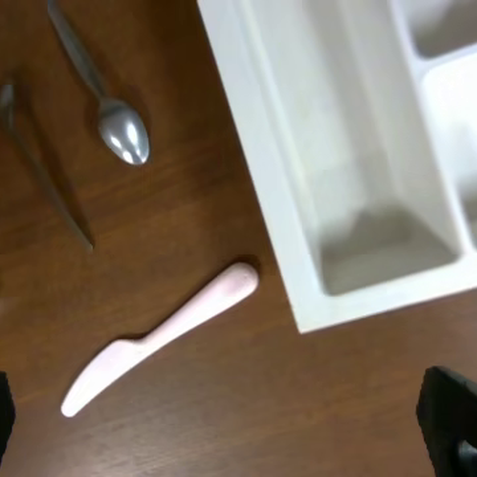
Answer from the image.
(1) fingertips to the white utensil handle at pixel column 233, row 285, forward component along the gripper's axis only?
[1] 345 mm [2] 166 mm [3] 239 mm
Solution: 2
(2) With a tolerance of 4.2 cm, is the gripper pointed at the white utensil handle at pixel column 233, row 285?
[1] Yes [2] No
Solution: 2
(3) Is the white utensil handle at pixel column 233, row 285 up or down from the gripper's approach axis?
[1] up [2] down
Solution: 2
